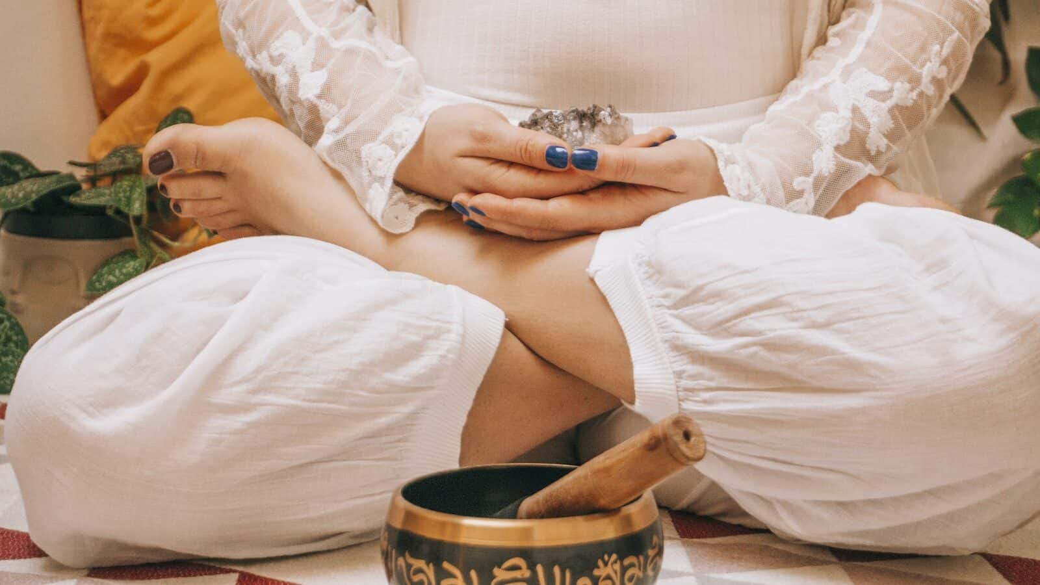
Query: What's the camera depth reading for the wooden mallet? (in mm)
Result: 659
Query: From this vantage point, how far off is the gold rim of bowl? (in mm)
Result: 653
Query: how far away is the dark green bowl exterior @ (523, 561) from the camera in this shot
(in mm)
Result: 651
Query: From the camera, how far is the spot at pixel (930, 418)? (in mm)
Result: 901
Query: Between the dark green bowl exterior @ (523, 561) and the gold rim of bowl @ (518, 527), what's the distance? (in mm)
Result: 15
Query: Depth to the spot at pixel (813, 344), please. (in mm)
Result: 909
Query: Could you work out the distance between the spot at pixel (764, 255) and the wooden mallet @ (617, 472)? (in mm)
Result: 317
